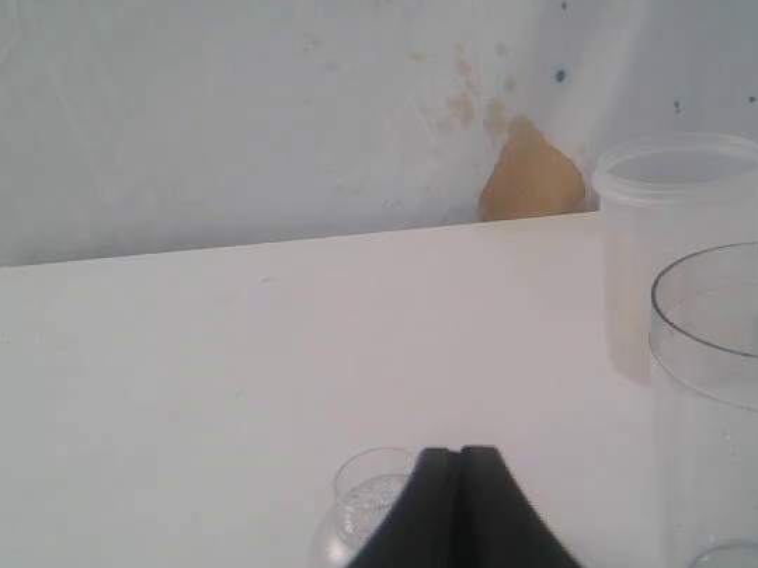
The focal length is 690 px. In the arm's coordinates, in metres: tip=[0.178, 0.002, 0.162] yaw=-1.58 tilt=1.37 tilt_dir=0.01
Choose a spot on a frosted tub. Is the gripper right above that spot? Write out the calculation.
Frosted tub: pixel (681, 234)
Going straight down, the gripper lands: below the picture
Gap right in the picture ~ 0.119 m
Gap up in the picture ~ 0.259 m
Picture right, in the arm's axes = (cos(yaw), sin(yaw)) = (cos(-1.58), sin(-1.58)) = (-0.009, -1.000)
Picture up, in the arm's axes = (-sin(yaw), cos(yaw)) = (1.000, -0.009)
Move = gap right * picture right + gap up * picture up = 0.119 * (-0.009, -1.000) + 0.259 * (1.000, -0.009) = (0.258, -0.121) m
Target = tip + move = (0.178, 0.002) + (0.258, -0.121) = (0.436, -0.119) m
Distance to move = sqrt(0.258**2 + (-0.121)**2) = 0.285 m
Lined up (within 0.02 m)? 0.285 >= 0.02, so no
